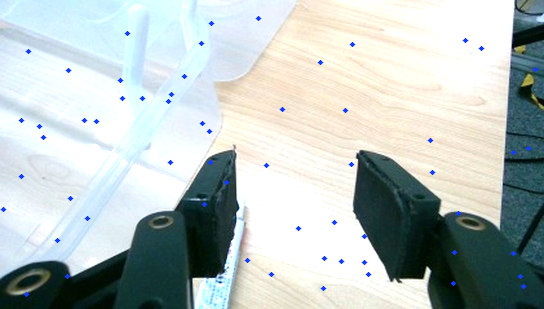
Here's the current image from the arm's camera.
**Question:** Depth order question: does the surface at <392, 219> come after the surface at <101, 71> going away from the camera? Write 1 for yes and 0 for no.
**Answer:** 0

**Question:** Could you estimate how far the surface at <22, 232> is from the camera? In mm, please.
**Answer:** 222 mm.

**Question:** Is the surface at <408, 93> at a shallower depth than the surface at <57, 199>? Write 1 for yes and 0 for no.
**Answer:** 0

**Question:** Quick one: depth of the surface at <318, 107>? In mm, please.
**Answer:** 276 mm.

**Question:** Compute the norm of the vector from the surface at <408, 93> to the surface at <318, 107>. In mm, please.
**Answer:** 95 mm.

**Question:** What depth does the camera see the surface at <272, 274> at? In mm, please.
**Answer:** 209 mm.

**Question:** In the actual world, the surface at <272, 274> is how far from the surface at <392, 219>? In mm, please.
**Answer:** 155 mm.

